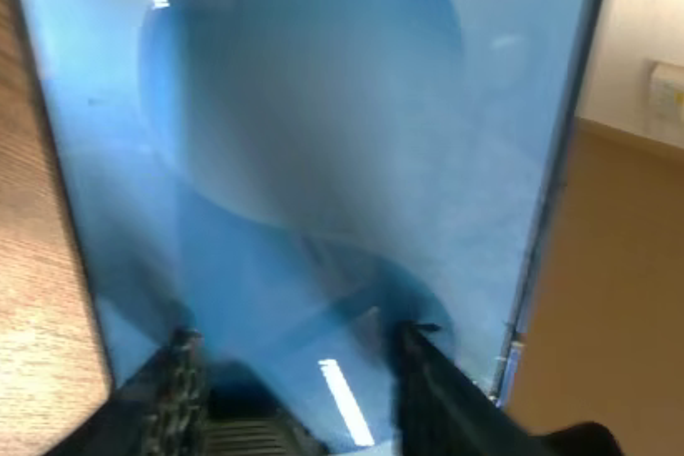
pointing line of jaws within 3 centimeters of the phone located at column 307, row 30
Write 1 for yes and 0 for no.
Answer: 0
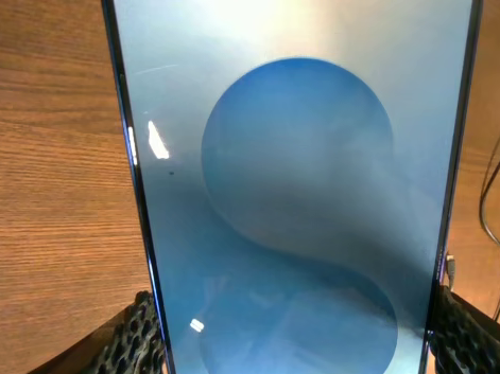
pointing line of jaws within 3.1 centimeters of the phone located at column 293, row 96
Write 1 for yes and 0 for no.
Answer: 0
